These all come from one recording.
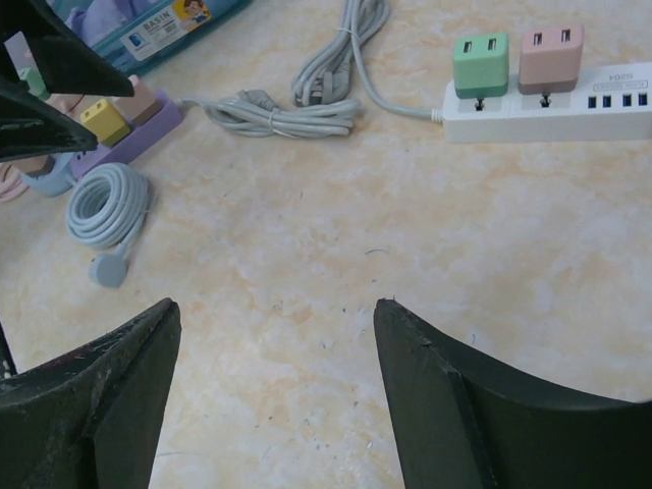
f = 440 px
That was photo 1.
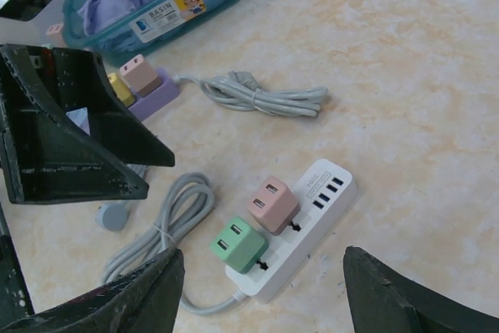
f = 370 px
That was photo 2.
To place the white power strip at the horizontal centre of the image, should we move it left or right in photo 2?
Left.
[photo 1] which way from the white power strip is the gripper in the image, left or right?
Left.
